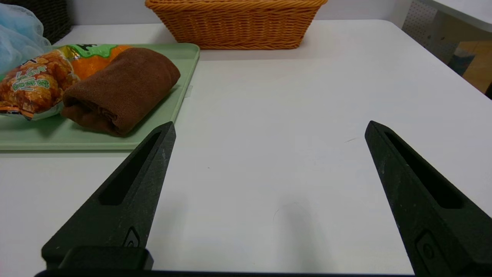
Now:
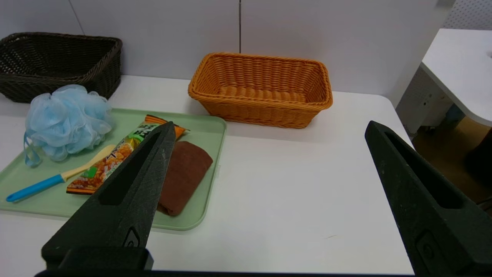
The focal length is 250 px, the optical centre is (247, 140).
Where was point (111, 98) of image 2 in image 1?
[58, 41]
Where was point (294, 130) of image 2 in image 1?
[284, 51]
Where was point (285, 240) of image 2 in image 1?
[286, 149]
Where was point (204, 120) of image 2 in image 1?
[172, 50]
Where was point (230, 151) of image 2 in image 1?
[204, 73]
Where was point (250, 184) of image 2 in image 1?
[232, 100]
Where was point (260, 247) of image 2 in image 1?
[251, 161]
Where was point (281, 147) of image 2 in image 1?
[270, 65]
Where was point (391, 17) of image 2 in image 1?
out of view
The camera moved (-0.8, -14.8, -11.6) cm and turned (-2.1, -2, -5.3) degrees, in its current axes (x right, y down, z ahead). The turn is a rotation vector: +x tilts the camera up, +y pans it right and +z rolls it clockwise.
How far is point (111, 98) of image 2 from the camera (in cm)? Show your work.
Same point in image 1: (58, 41)
Lens distortion: small
Corrected for the turn = (58, 41) rotated by (2.1, 2, 5.3) degrees = (79, 16)
Parallax in y = 16 − 98 = -82 px
Pixels from centre = 16 − 140 = -124 px
Depth = (focal length × move down − pixels from centre × move ahead) / parallax = (250 × (-14.8) − (-124) × (-11.6)) / (-82) = (-3700 − 1438.4) / (-82) = -5138.4 / (-82) = 62.7 cm
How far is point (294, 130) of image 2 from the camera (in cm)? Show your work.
Same point in image 1: (284, 51)
Lens distortion: small
Corrected for the turn = (284, 51) rotated by (2.1, 2, 5.3) degrees = (302, 44)
Parallax in y = 44 − 130 = -86 px
Pixels from centre = 44 − 140 = -96 px
Depth = (focal length × move down − pixels from centre × move ahead) / parallax = (250 × (-14.8) − (-96) × (-11.6)) / (-86) = (-3700 − 1113.6) / (-86) = -4813.6 / (-86) = 56.0 cm
